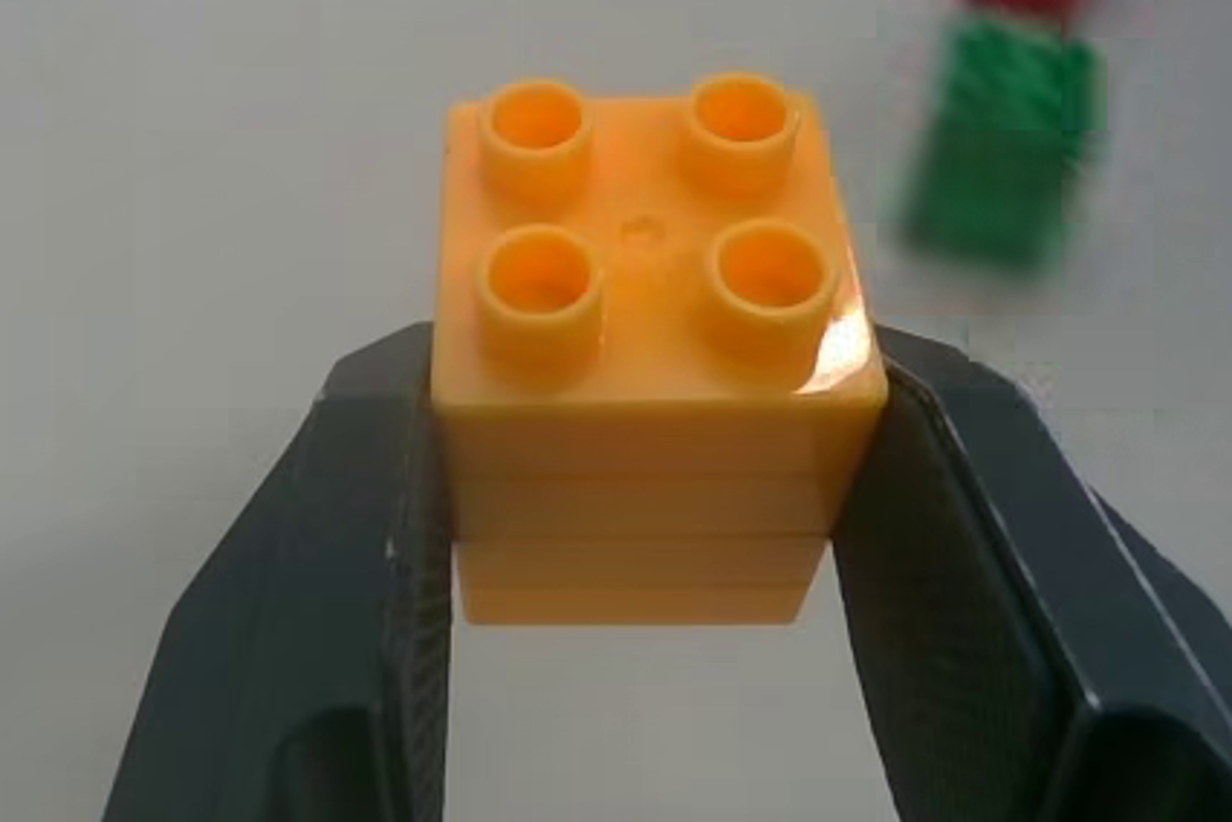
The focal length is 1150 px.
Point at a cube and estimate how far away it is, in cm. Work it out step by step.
Location: (646, 337)
Edges: (435, 350), (877, 350)
Apparent size = 877 - 435 = 442 px
Physical size: about 3.2 cm
Depth = focal length * physical size / apparent size = 1150 * 3.2 / 442 = 8.3 cm
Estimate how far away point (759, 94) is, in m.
0.091
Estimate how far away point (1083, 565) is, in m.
0.063
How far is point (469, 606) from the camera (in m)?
0.102
